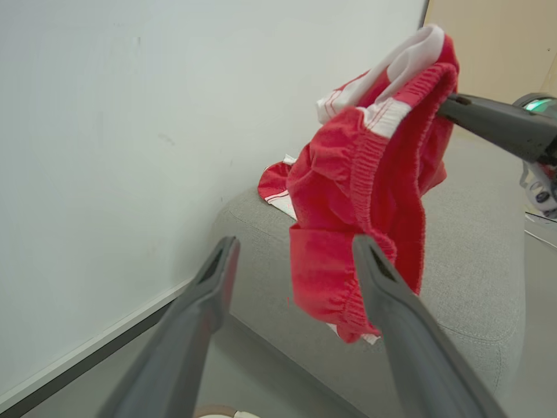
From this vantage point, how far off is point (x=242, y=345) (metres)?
0.656
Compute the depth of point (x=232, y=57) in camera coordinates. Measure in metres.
0.607
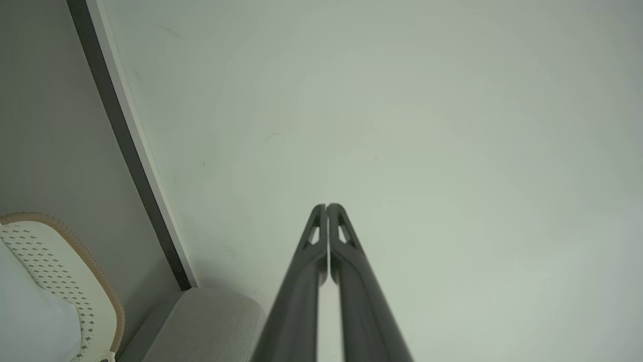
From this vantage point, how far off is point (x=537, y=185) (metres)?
0.593
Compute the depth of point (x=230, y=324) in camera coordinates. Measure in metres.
0.603
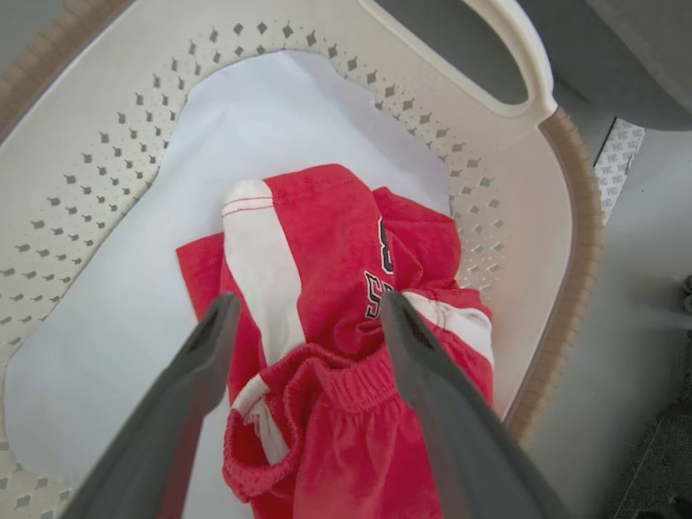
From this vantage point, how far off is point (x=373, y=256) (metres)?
0.191
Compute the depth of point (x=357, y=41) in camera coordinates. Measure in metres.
0.183
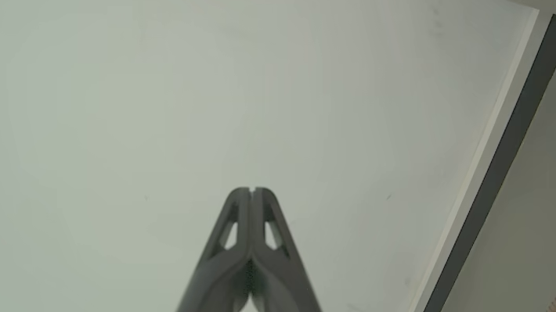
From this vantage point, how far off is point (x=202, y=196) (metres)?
0.628
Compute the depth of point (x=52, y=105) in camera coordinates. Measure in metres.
0.528
